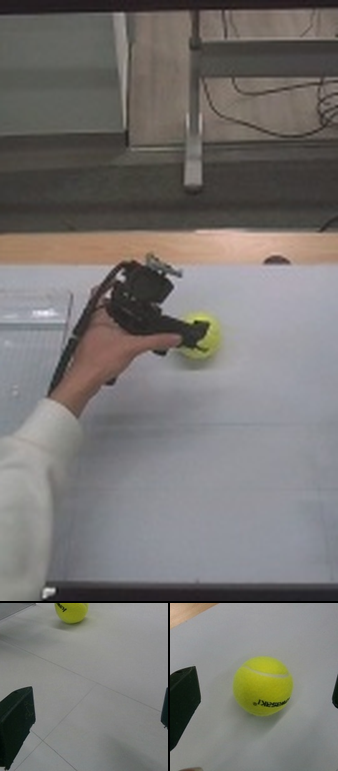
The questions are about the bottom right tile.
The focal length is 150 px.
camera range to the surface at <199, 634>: 9.3 inches
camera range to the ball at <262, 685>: 5.6 inches
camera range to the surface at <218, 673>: 8.4 inches
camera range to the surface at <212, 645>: 9.1 inches
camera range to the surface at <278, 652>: 9.1 inches
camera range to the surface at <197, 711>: 7.5 inches
